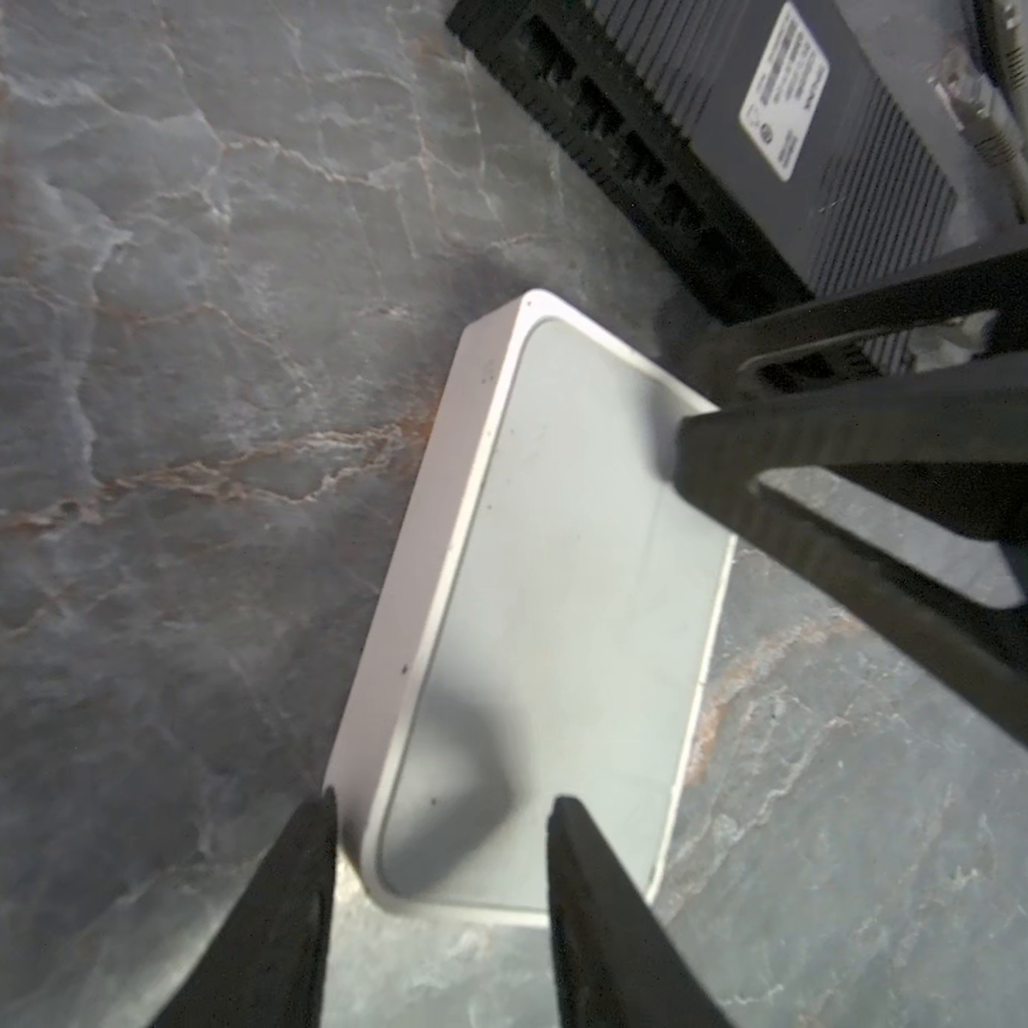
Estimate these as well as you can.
Before the grasp: does the flat white box fit within a 10 centimeters grip aperture? Answer yes or no.
=> Yes
How far is the black switch at x=846, y=152 away from the flat white box at x=559, y=606? Tell me briefly.
=> Looks like 13 centimeters.
How far does the camera sit from the flat white box? Tell me briefly.
=> Estimated at 11 centimeters.
